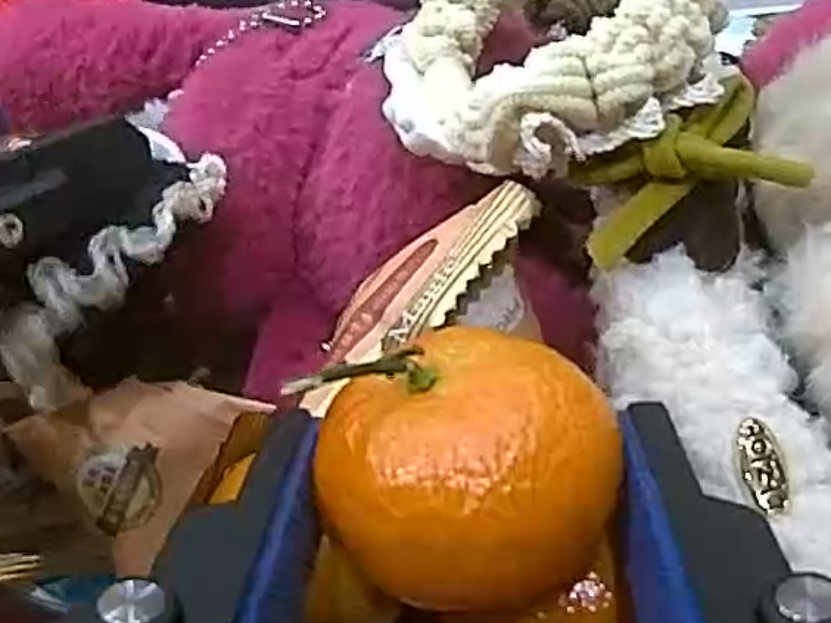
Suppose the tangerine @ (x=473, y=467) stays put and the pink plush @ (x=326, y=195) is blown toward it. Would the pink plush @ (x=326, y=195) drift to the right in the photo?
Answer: yes
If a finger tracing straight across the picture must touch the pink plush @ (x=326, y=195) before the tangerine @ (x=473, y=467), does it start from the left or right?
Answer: left
